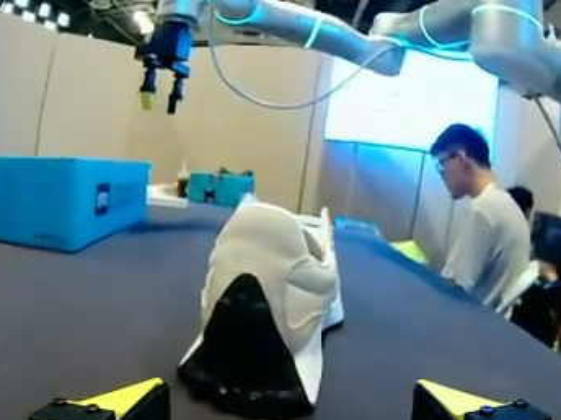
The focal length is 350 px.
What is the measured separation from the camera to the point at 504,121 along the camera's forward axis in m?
2.097

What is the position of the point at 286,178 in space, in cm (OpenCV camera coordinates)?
(4.0, -23.1, 249.6)

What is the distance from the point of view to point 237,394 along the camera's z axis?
176 millimetres

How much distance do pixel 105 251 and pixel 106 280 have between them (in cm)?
13.3

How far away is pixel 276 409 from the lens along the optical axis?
0.587 ft

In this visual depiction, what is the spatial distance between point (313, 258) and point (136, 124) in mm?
2830

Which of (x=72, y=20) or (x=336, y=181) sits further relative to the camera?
(x=72, y=20)

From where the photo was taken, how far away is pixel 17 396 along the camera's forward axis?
14.0cm

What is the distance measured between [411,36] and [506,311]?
33.53 inches

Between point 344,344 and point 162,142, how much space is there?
2.622 metres

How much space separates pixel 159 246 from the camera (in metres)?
0.562

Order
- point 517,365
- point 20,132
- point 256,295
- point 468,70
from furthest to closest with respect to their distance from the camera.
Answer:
point 20,132 > point 468,70 > point 517,365 > point 256,295

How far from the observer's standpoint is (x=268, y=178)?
2512 mm

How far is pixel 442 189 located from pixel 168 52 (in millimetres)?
2072

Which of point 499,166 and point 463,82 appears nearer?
point 463,82

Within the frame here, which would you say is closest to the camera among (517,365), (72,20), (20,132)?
(517,365)

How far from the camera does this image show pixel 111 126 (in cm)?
251.4

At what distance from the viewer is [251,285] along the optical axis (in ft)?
0.581

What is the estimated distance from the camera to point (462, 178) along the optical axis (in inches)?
43.65

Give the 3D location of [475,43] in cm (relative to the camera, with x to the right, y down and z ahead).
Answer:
(29.8, -27.4, 43.4)

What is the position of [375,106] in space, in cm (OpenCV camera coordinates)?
(57.7, -65.0, 201.0)

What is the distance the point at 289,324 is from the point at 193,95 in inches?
104.25

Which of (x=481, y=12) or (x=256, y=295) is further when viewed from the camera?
(x=481, y=12)
